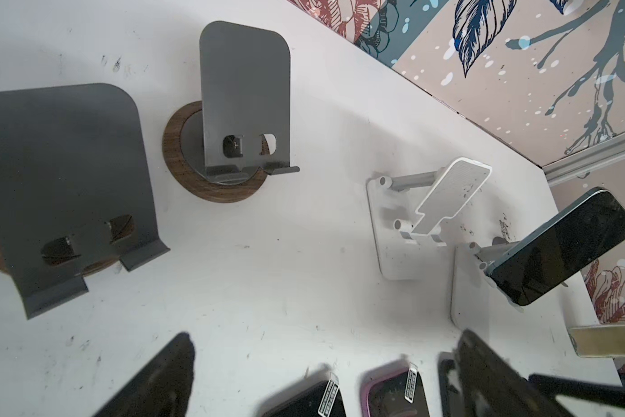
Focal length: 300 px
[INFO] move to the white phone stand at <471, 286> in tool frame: 0.195 meters to the right, 0.216 meters down, 0.228 meters forward
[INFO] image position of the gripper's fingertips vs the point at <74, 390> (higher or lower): higher
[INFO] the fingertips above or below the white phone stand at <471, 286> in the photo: below
